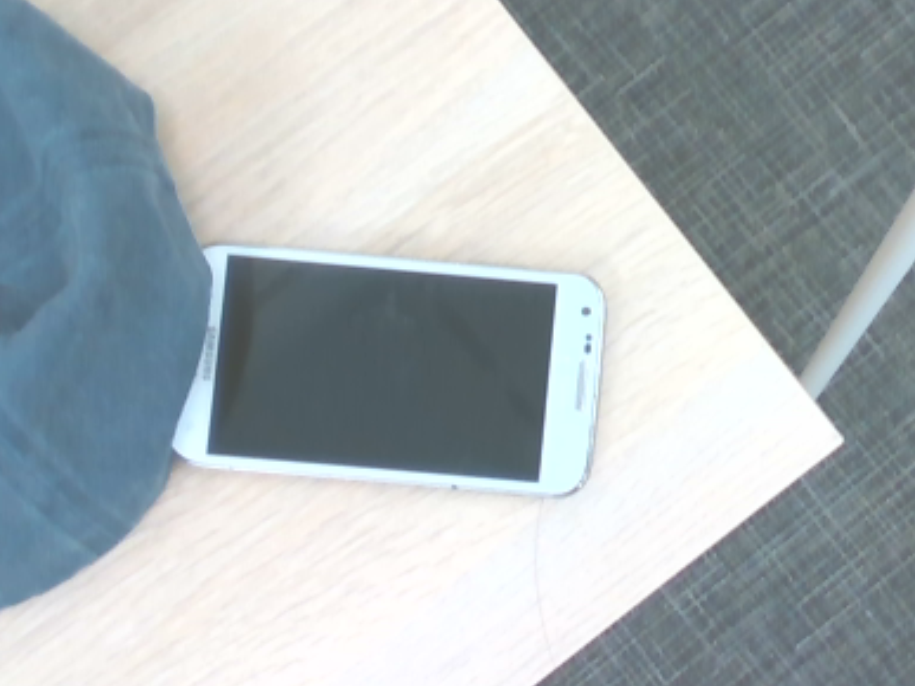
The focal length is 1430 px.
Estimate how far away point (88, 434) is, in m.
0.375
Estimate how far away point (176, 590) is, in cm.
43.3
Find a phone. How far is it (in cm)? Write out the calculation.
Location: (348, 365)
Opposite edges: (201, 354), (597, 388)
Size in pixels = √((597 - 201)² + (388 - 354)²) = 397 px
Physical size ≈ 11.6 cm
Distance = focal length · physical size / size in pixels = 1430 · 11.6 / 397 = 41.8 cm
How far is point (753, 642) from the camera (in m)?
1.143
